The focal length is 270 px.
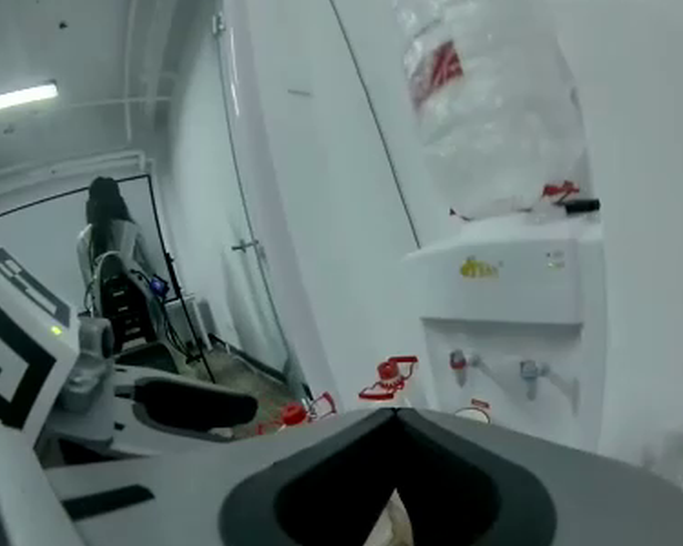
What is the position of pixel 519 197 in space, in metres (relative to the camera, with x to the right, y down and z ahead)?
(0.237, -0.104, 0.312)

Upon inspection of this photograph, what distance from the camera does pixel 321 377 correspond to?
88.1 cm

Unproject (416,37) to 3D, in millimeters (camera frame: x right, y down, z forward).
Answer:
(95, -359, 328)

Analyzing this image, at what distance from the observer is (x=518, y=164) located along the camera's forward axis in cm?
29.2

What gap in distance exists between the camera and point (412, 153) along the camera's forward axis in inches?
24.69

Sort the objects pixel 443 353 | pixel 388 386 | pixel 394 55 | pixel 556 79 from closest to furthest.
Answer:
pixel 556 79 < pixel 443 353 < pixel 394 55 < pixel 388 386

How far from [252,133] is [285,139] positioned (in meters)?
0.101

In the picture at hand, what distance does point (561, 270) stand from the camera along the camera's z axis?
23.7 cm

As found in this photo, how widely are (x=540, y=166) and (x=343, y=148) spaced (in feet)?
2.045

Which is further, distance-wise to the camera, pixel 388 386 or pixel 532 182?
pixel 388 386

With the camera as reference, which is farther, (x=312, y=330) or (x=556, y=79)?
(x=312, y=330)

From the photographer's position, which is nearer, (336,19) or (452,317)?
(452,317)

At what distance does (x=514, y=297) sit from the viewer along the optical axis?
0.292m

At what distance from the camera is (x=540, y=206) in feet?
1.014

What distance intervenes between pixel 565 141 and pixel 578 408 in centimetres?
37.3

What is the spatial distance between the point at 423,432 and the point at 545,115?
0.382m

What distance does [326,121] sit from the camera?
81.5 cm

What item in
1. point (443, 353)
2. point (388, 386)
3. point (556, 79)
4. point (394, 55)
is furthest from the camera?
point (388, 386)

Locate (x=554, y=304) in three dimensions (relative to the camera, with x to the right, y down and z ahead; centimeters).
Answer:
(24.1, 3.9, 25.4)

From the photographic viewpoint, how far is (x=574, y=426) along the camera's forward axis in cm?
27.9

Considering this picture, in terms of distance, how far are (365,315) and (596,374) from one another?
29.58 inches

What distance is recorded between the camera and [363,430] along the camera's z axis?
88 millimetres

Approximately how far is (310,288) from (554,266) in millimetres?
707
